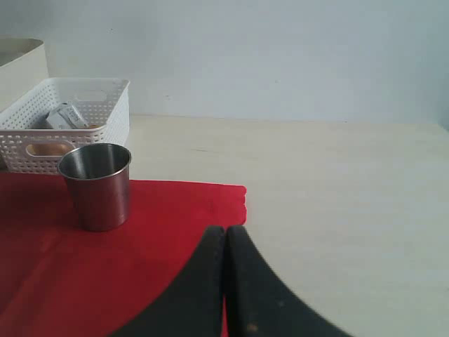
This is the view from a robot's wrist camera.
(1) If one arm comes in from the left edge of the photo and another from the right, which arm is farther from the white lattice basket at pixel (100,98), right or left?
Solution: Right.
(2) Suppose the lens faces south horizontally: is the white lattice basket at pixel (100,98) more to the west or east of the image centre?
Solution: East.
